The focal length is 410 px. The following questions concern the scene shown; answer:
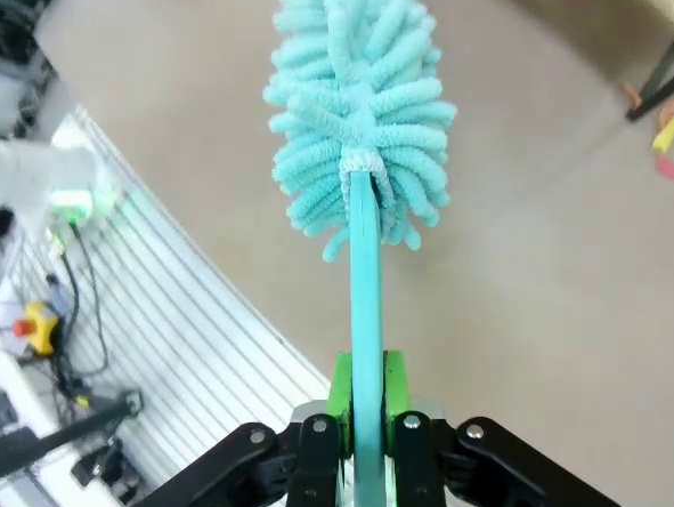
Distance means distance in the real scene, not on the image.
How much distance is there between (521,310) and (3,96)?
2357 mm

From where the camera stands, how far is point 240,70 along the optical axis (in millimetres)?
408

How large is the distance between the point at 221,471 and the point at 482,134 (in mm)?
347

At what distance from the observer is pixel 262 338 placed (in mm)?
570

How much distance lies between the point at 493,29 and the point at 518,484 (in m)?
0.395

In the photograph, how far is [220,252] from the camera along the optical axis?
419 mm

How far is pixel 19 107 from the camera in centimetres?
160.8

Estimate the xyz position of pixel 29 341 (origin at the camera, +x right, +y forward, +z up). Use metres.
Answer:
(-0.620, 0.650, -0.177)

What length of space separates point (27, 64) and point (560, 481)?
2.324 metres

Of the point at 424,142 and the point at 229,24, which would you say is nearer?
the point at 424,142

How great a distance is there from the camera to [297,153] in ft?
0.430

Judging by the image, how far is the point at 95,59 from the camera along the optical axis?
467 mm

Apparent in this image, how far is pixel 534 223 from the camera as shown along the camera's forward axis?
340 mm

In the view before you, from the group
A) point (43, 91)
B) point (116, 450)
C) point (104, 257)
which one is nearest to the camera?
point (116, 450)

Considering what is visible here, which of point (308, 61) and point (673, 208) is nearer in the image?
point (308, 61)

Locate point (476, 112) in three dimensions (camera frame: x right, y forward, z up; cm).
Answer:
(12.8, 34.9, 13.0)

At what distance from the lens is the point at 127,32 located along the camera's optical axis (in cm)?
45.1

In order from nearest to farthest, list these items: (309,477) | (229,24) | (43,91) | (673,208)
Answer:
1. (309,477)
2. (673,208)
3. (229,24)
4. (43,91)

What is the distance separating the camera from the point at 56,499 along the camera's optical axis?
1.964 ft

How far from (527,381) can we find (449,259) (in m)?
0.139

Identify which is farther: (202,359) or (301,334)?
(202,359)

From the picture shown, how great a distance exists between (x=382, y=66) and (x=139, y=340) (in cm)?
64.2

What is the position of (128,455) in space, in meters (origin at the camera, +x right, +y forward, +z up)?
(-0.401, 0.653, -0.385)
